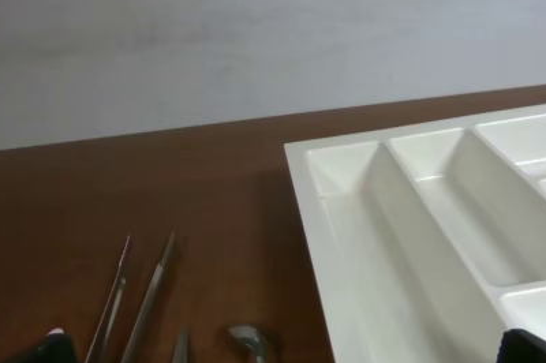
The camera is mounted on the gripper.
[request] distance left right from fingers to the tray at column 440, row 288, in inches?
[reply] Right: 4.0 in
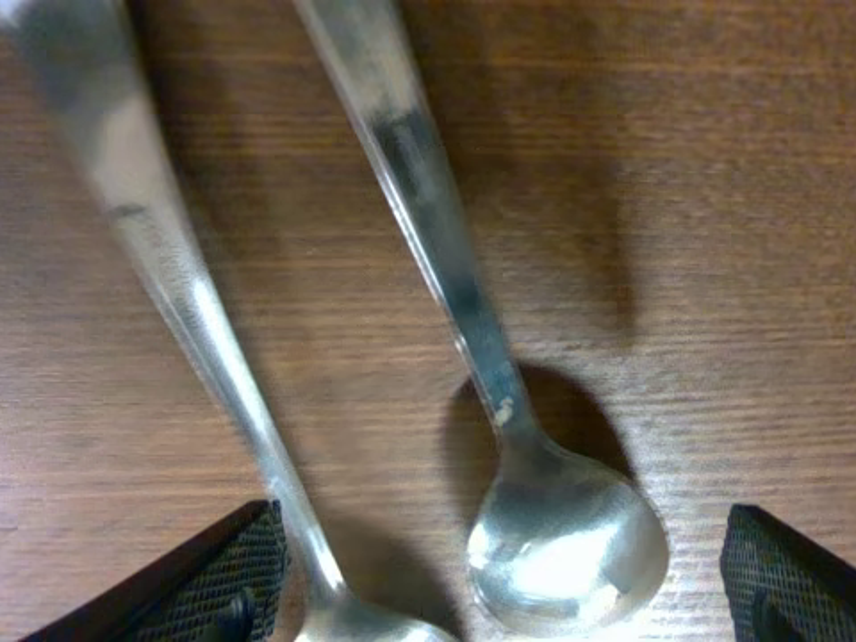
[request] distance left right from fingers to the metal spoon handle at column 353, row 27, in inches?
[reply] Left: 1.0 in
